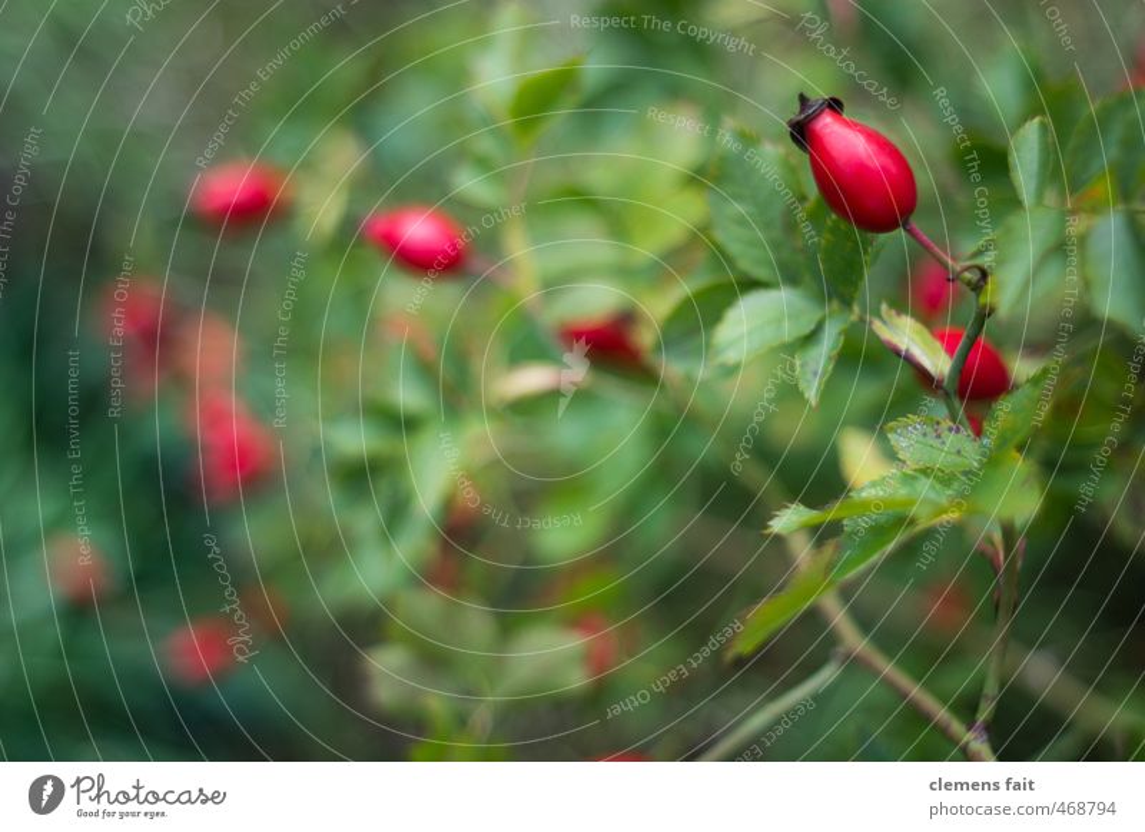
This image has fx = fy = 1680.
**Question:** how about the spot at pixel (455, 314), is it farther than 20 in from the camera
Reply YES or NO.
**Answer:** NO

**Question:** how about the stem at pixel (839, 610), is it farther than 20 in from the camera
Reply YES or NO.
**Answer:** NO

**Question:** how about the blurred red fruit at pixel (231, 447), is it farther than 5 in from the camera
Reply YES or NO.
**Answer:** YES

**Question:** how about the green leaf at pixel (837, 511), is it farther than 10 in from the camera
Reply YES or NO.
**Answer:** NO

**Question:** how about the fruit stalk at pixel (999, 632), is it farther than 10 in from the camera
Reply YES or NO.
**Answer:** NO

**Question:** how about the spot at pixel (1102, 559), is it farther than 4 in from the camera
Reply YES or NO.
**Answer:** YES

